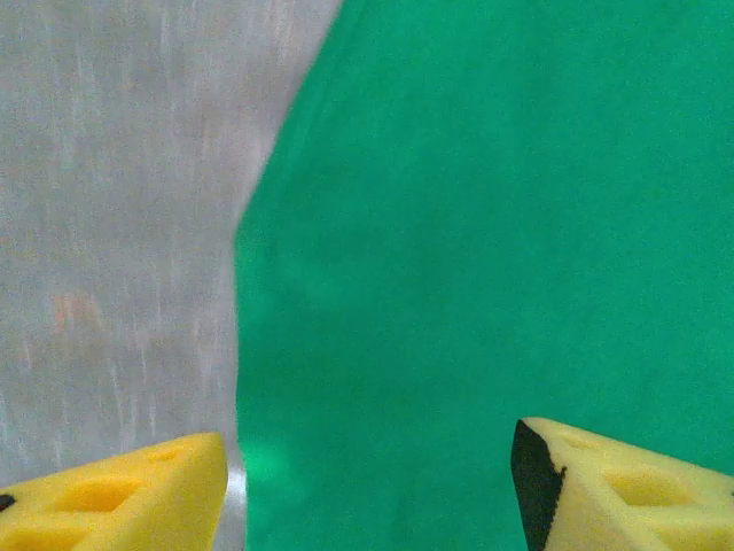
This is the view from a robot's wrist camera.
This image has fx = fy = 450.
Q1. The point at (525, 468) or the point at (270, 497), which one's closer?
A1. The point at (525, 468).

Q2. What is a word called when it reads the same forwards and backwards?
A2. It is called a palindrome.

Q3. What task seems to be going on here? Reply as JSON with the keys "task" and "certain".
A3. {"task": "handling a piece of green fabric", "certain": false}

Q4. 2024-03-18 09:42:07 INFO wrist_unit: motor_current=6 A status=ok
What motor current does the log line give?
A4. 6 A

Q5. what depth is the spot @ (482, 230) at
A5. 17.3 cm.

Q6. Distance, the spot @ (482, 230) to the point at (250, 243)?
A6. 9.0 cm.

Q7. Guess how far the point at (477, 457) is from the lens.
A7. 17.2 cm.

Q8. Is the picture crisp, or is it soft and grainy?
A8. Soft and grainy

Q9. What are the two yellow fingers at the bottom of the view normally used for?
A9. Gripping and holding things

